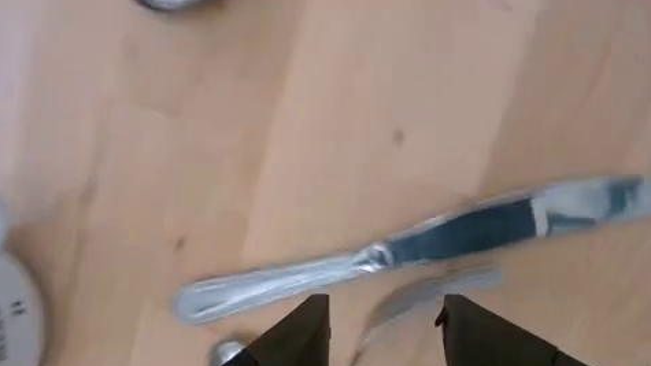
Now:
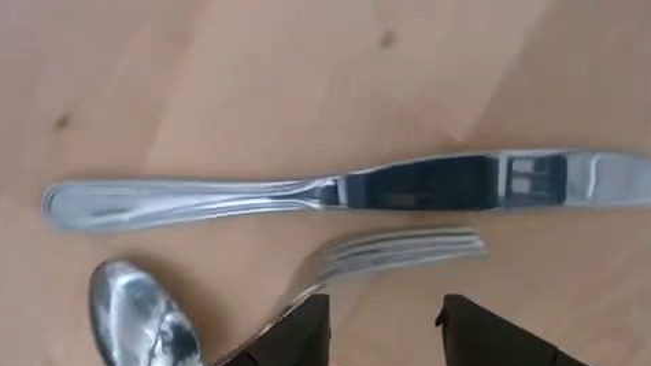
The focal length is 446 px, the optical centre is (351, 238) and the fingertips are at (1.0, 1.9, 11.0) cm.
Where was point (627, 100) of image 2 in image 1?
[601, 136]
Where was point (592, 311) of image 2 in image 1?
[625, 318]
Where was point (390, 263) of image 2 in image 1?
[429, 303]
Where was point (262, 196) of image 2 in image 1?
[328, 270]
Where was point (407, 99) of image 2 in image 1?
[424, 174]
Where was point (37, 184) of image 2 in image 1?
[166, 291]
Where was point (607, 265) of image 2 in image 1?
[628, 273]
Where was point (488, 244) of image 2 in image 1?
[510, 274]
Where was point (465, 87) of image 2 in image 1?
[466, 155]
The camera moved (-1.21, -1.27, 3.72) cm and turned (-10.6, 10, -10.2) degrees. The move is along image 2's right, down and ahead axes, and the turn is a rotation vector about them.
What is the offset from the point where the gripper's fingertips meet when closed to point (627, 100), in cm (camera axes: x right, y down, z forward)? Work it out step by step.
In image 1: (601, 136)
Lens distortion: small
Corrected for the turn = (601, 136) rotated by (10.6, -10, 10.2) degrees = (537, 96)
Shift in x = 537 - 627 = -90 px
Pixels from centre = 537 - 351 = 186 px
Depth = (focal length · move right - pixels from centre · move ahead) / shift = (446 · (-1.21) - 186 · 3.72) / (-90) = (-539.66 - 691.92) / (-90) = -1231.58 / (-90) = 13.7 cm
Right of the camera = (x - centre x) · depth / focal length = (627 - 351) · 13.7 / 446 = 8.5 cm
Down from the camera = (y - centre y) · depth / focal length = (100 - 238) · 13.7 / 446 = -4.2 cm
From the fingertips = (right, down, depth) - fingertips = (8.5, -4.2, 13.7) - (1.0, 1.9, 11.0) = (7.5, -6.1, 2.7) cm
Would closing now pinch that exact spot? no
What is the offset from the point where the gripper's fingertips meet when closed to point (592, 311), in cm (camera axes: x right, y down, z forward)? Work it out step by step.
In image 1: (625, 318)
Lens distortion: small
Corrected for the turn = (625, 318) rotated by (10.6, -10, 10.2) degrees = (514, 268)
Shift in x = 514 - 592 = -78 px
Pixels from centre = 514 - 351 = 163 px
Depth = (focal length · move right - pixels from centre · move ahead) / shift = (446 · (-1.21) - 163 · 3.72) / (-78) = (-539.66 - 606.36) / (-78) = -1146.02 / (-78) = 14.7 cm
Right of the camera = (x - centre x) · depth / focal length = (592 - 351) · 14.7 / 446 = 7.9 cm
Down from the camera = (y - centre y) · depth / focal length = (311 - 238) · 14.7 / 446 = 2.4 cm
From the fingertips = (right, down, depth) - fingertips = (7.9, 2.4, 14.7) - (1.0, 1.9, 11.0) = (6.9, 0.5, 3.7) cm
Would closing now pinch that exact spot? no
